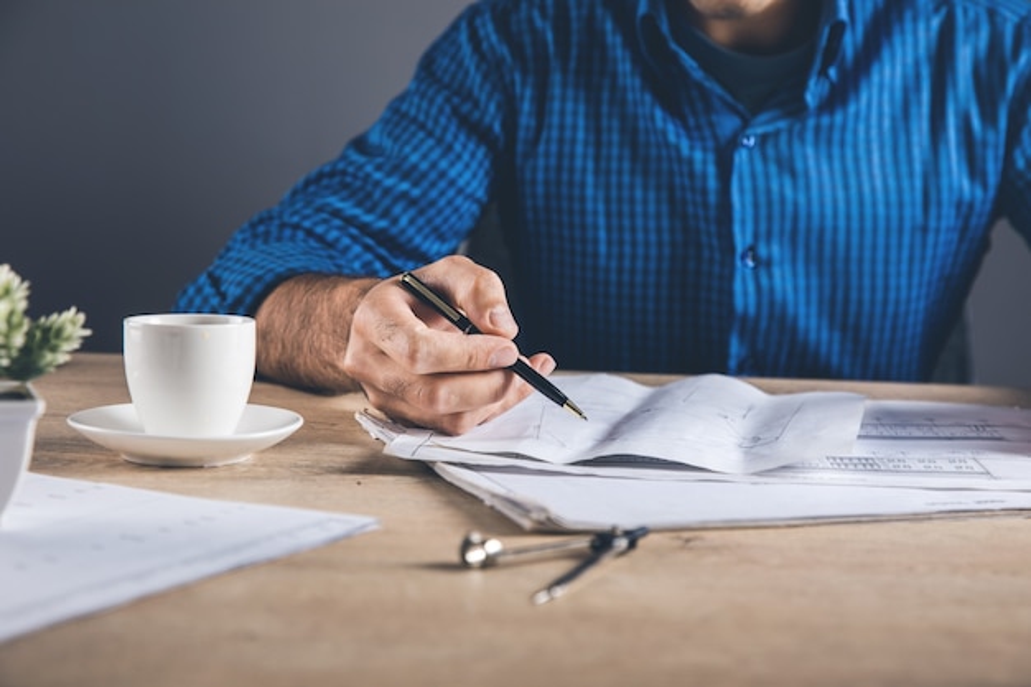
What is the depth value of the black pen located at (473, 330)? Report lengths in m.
1.116 m.
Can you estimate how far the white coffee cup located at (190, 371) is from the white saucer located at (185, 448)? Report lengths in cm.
5.4 cm.
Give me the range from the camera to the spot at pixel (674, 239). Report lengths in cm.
164.4 cm.
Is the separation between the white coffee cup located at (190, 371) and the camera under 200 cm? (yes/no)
Yes.
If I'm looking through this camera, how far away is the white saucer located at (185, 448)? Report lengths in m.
0.983 m.
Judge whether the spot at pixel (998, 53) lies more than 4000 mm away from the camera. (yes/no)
No.
